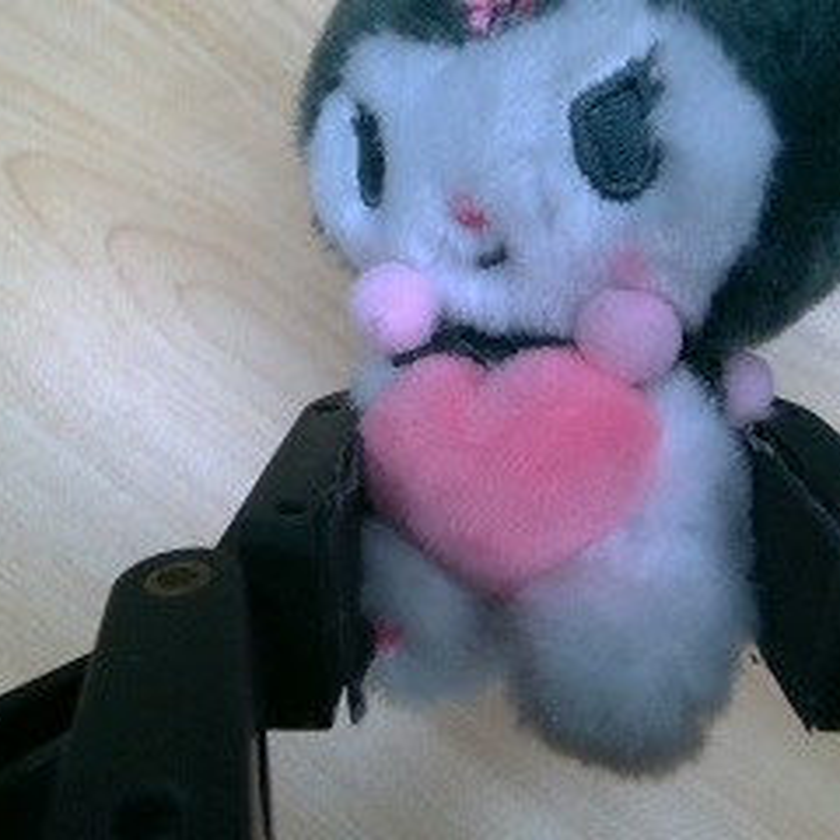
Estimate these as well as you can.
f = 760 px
**Please compute the straight-line distance between the pink heart at (x=512, y=446) and the small plush toy at (x=610, y=169).**
27mm

**What does the pink heart measure across?**
26mm

